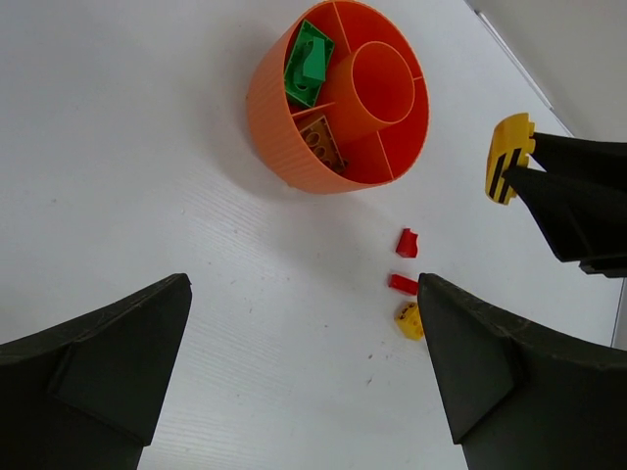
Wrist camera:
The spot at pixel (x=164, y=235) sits 31.3cm from the camera.
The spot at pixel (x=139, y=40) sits 30.5cm from the camera.
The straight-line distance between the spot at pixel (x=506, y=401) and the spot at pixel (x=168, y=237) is 28.6cm.
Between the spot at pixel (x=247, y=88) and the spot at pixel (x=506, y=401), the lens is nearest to the spot at pixel (x=506, y=401).
